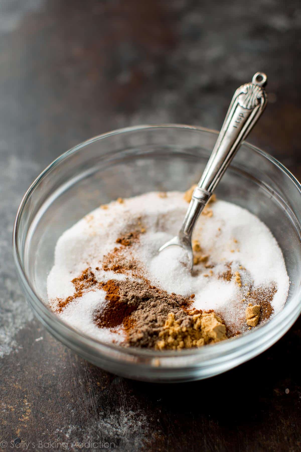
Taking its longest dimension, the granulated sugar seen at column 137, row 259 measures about eleven centimetres.
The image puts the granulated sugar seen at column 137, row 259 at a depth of twenty-six centimetres.
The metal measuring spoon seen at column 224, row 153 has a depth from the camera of twenty-five centimetres.
